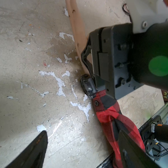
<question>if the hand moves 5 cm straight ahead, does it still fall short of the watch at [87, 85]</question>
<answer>yes</answer>
